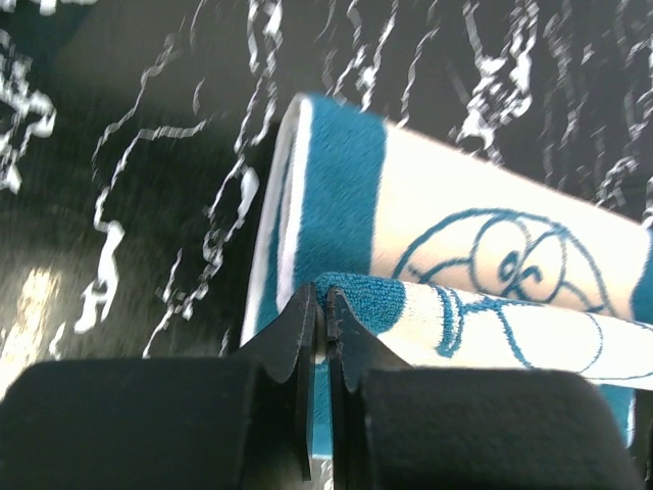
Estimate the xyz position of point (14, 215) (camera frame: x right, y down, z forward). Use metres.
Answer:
(-0.140, -0.015, 0.175)

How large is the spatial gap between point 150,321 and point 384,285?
0.118 m

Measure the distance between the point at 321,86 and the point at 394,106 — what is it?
0.051 metres

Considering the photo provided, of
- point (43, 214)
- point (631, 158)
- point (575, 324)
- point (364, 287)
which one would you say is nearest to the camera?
point (364, 287)

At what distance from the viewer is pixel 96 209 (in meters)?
0.188

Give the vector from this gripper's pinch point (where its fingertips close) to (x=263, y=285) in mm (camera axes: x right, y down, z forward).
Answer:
(-30, -1, 46)

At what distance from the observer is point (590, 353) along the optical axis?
0.679 ft

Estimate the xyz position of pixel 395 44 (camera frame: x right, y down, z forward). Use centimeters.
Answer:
(4.4, -13.4, 26.0)

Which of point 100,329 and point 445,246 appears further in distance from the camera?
point 445,246

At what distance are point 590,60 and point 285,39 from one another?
28.0cm

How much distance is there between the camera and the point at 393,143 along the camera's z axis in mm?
208

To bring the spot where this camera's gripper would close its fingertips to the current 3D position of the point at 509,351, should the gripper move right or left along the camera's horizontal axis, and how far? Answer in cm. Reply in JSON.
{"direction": "right", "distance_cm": 8.7}

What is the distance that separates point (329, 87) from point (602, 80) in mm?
270

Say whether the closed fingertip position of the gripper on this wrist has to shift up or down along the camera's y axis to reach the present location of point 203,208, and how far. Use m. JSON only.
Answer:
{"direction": "up", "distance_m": 0.040}

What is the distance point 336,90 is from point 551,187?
19.6 cm

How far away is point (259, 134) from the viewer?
222mm

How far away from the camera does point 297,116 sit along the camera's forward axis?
0.614ft

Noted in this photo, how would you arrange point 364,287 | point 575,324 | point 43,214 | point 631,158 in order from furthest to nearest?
point 631,158, point 575,324, point 43,214, point 364,287

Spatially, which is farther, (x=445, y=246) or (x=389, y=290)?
(x=445, y=246)

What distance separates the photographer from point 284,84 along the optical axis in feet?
0.748

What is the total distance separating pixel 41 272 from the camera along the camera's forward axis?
0.587ft

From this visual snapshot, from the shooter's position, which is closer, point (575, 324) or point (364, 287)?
point (364, 287)

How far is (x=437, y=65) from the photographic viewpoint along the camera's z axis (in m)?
0.273

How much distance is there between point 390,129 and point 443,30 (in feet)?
0.407

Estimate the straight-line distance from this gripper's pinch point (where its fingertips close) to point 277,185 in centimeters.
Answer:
7.9

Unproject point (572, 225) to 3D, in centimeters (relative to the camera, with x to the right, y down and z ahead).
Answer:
(17.1, -1.7, 27.5)

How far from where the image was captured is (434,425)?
3.7cm
